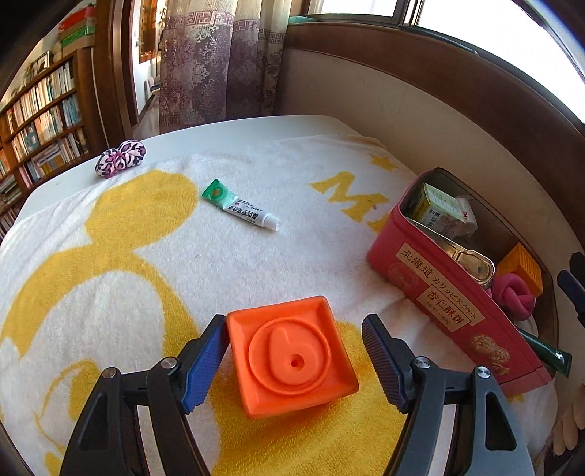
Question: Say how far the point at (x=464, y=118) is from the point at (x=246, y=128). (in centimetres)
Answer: 38.8 centimetres.

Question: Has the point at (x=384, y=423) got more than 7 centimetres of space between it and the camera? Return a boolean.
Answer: True

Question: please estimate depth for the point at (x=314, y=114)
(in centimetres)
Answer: 61.3 centimetres.

